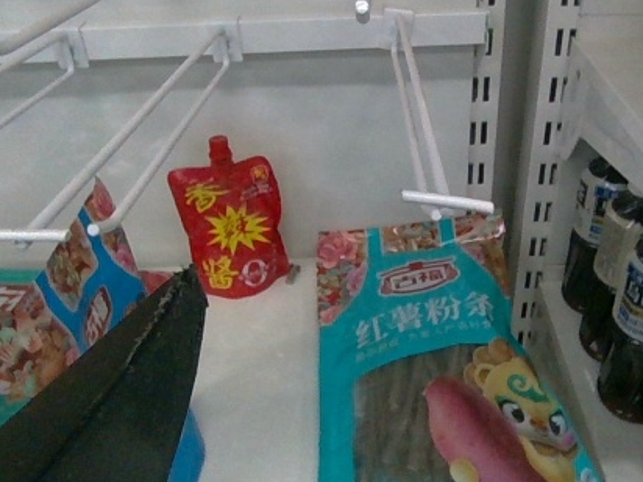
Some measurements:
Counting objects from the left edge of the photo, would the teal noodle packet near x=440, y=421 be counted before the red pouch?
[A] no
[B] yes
A
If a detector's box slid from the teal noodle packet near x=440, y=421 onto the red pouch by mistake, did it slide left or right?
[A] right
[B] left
B
